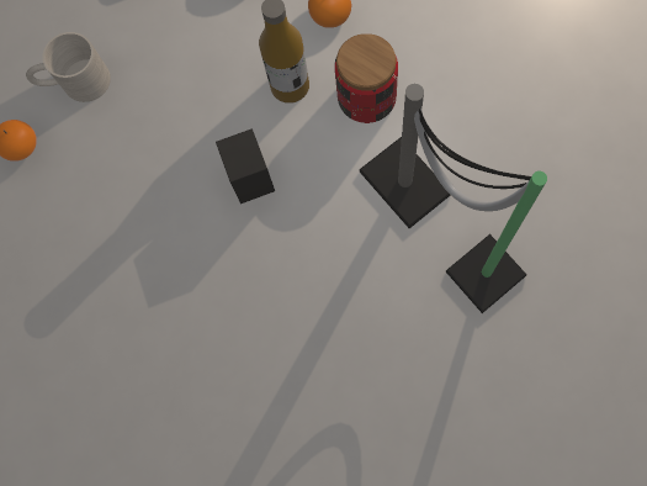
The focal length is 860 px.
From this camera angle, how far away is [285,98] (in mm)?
1283

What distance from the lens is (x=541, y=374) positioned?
1.177 m

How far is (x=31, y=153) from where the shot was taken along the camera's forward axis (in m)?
1.284

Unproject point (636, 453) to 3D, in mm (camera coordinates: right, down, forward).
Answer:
(418, 280, 1144)

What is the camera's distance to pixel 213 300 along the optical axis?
4.035ft

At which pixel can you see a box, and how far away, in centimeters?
(245, 165), 117.2 centimeters

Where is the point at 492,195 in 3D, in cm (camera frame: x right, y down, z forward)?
(24.7, -6.9, 124.5)

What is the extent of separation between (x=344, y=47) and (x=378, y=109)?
10.8 centimetres

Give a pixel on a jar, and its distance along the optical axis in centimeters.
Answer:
(366, 78), 116.7 centimeters

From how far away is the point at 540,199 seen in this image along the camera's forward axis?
124.0cm

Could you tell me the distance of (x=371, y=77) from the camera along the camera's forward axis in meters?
1.167

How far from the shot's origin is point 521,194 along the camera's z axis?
2.828ft

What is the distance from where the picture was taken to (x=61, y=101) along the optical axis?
1.321 metres
